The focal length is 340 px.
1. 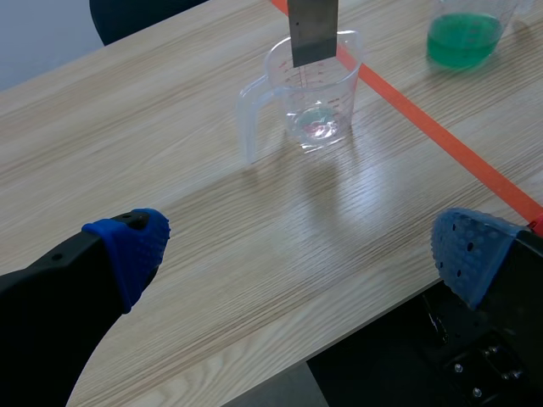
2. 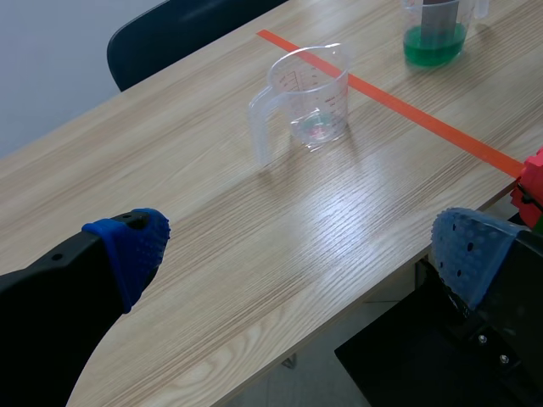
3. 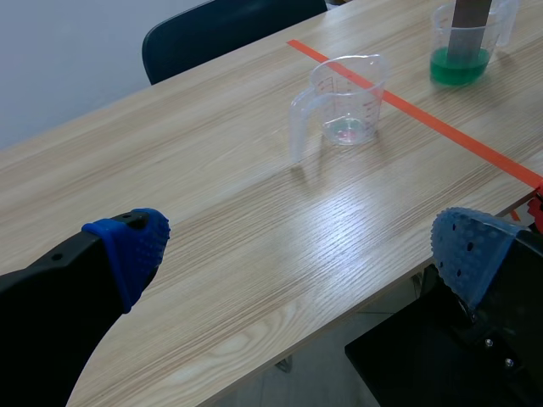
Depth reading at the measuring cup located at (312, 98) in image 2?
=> Approx. 35.4 cm
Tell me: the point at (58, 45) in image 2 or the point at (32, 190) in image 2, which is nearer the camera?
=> The point at (32, 190) in image 2
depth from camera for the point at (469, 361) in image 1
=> Approx. 41.3 cm
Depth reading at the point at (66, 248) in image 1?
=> Approx. 7.6 cm
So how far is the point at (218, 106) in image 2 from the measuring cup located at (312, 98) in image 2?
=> Approx. 21.7 cm
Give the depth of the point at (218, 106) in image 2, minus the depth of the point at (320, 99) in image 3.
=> 13.5 cm
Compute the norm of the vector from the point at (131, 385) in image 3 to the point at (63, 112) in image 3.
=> Approx. 75.9 cm
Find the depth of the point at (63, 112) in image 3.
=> Approx. 81.0 cm
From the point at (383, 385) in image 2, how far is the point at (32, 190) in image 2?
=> Approx. 59.3 cm
